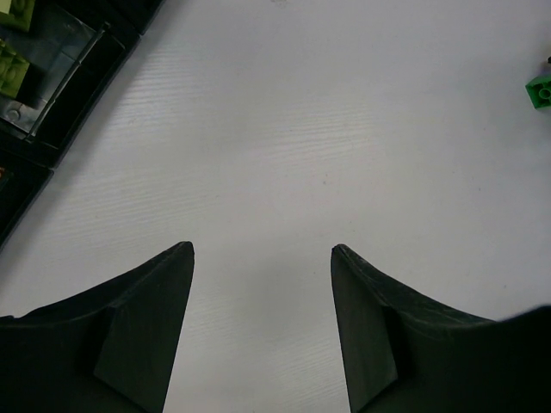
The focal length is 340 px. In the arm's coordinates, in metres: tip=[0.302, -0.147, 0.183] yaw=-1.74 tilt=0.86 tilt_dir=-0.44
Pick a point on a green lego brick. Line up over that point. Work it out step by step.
Green lego brick: at (14, 66)
Spot straight below the gripper: (212, 218)
Gap right in the picture ≈ -0.146 m
Gap up in the picture ≈ 0.117 m
Picture right, in the arm's axes = (cos(yaw), sin(yaw)) = (cos(-1.74), sin(-1.74)) = (-0.168, -0.986)
Picture up, in the arm's axes = (-sin(yaw), cos(yaw)) = (0.986, -0.168)
Move = gap right · picture right + gap up · picture up = -0.146 · (-0.168, -0.986) + 0.117 · (0.986, -0.168) = (0.140, 0.124) m
Target = tip + move = (0.302, -0.147) + (0.140, 0.124) = (0.442, -0.023) m
Distance to move = √(0.140² + 0.124²) = 0.187 m
Lined up before the move (within 0.02 m)? 0.187 ≥ 0.02, so no
